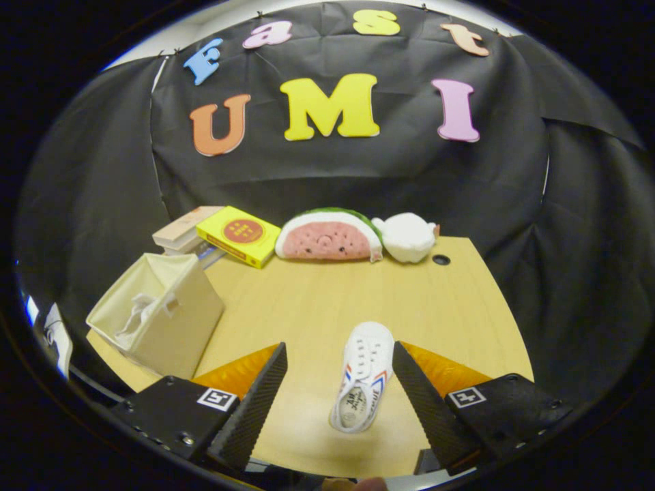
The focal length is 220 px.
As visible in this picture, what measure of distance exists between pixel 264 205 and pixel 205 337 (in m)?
0.678

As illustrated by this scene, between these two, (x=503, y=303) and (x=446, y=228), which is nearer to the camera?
(x=503, y=303)

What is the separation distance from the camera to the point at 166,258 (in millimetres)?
381

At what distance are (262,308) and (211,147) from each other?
2.755 feet

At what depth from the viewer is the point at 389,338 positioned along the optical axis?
311 millimetres

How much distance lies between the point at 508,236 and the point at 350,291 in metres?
0.818

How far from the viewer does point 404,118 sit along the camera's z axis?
2.017 ft

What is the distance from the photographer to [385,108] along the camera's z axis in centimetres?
60.9

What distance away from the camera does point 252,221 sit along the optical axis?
0.711 meters

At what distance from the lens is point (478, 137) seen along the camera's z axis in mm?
570

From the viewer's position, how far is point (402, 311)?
1.327ft

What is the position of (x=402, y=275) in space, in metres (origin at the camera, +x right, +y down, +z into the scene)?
(0.183, 0.084, 0.517)

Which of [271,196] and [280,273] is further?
[271,196]

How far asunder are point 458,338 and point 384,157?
27.05 inches

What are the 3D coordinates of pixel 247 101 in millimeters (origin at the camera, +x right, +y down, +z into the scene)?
(-351, -686, 672)

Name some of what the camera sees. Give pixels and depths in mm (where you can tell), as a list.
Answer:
- bench (325, 300): 468 mm
- white sneaker (364, 378): 246 mm
- open storage box (157, 320)

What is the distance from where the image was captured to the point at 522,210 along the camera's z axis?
0.660m

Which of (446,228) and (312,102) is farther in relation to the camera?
(446,228)
